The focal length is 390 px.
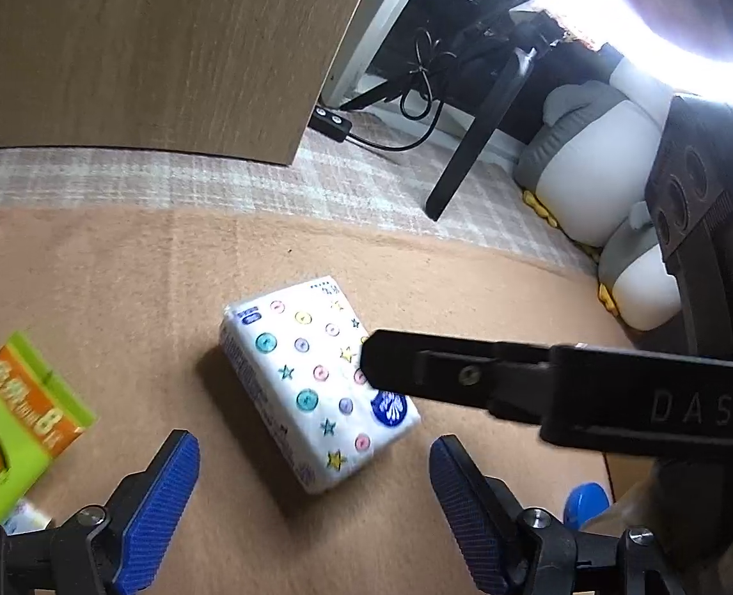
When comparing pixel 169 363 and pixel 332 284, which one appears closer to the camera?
pixel 169 363

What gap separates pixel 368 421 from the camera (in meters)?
0.14

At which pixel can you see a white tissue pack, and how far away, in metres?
(319,385), 0.139 metres

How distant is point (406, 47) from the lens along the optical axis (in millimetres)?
298

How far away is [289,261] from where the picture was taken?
0.20 m

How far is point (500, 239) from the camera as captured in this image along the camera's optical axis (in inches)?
13.44

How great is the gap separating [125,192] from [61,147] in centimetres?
6.2

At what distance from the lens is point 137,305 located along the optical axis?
148mm

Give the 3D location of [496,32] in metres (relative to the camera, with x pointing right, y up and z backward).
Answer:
(0.115, 0.220, -0.259)

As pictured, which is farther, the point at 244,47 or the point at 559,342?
the point at 559,342

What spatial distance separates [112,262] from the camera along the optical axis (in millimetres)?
152

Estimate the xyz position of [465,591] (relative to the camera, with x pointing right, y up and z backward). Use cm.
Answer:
(5.4, -14.0, -14.8)

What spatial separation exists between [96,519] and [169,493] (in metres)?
0.03

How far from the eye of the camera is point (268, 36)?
0.18 meters

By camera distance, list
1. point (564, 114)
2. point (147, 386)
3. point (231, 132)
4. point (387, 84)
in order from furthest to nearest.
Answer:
point (564, 114)
point (387, 84)
point (231, 132)
point (147, 386)

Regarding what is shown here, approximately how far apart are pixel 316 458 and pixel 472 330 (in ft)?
0.50

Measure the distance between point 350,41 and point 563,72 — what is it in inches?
10.59

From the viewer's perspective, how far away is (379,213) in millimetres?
269

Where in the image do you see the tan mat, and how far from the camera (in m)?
(57, 292), 0.131 m
